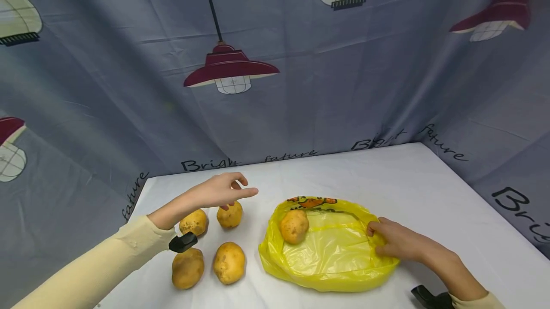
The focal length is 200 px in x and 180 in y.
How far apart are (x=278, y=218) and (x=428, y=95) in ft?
1.908

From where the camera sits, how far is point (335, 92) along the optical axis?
0.503 metres

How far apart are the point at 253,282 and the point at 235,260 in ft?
0.228

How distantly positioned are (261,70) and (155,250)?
41.5 centimetres

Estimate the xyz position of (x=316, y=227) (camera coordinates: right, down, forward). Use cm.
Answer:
(12.5, 21.2, 53.4)

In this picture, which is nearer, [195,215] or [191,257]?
[191,257]

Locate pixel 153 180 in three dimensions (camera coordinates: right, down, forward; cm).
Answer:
(-40.3, 10.3, 71.5)

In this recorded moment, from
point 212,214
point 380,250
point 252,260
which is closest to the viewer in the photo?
point 380,250

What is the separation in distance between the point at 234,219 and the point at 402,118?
61.1 centimetres

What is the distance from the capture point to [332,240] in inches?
19.71

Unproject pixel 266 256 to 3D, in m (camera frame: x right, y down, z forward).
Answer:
(-0.006, 0.254, 0.458)

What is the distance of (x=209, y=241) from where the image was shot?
53.3cm

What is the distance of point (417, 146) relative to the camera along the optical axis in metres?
0.728

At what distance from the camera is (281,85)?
1.543 ft

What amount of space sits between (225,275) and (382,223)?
1.202 feet

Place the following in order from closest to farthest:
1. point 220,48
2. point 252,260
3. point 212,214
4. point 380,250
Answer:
point 220,48, point 380,250, point 252,260, point 212,214

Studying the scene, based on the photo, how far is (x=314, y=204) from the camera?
1.784ft

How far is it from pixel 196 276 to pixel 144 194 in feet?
1.222

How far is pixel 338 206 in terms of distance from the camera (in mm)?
531

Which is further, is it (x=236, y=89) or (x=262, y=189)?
(x=262, y=189)

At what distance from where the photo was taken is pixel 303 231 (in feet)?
1.612

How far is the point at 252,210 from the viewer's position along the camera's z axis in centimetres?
59.2

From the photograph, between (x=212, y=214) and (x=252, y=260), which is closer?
(x=252, y=260)
